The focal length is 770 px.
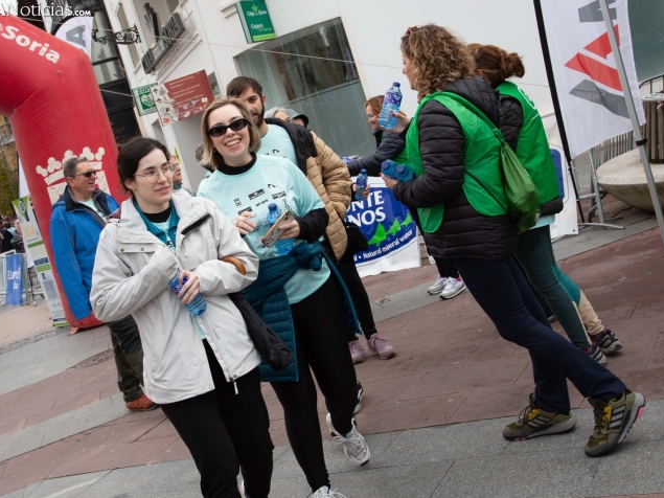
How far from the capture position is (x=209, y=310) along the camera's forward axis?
303 centimetres

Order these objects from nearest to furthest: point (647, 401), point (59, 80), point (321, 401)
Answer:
point (647, 401) → point (321, 401) → point (59, 80)

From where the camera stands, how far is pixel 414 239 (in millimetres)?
8160

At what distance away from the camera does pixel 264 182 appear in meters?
3.51

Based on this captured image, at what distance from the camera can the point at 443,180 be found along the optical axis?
3192 millimetres

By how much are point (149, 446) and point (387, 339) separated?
6.60 feet

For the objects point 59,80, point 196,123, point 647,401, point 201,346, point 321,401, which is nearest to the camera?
point 201,346

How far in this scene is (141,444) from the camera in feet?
17.5

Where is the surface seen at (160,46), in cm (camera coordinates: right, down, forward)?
(-423, -499, 1892)

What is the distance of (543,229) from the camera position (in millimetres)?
3973

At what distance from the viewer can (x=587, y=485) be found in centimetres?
298

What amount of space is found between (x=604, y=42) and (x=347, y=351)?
3.84 meters

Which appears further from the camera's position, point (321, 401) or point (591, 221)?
point (591, 221)

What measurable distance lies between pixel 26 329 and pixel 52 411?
6.68m

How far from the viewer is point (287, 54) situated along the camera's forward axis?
47.3ft

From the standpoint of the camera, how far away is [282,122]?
4337 millimetres

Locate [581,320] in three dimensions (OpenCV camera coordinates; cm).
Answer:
(136, 39, 421)

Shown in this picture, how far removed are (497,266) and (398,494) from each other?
43.7 inches

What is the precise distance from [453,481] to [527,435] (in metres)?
0.43

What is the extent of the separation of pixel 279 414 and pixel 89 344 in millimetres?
5355

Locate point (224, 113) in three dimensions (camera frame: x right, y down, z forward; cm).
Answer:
(-49, -61, 347)

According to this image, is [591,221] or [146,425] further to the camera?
[591,221]

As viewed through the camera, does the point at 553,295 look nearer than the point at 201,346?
No
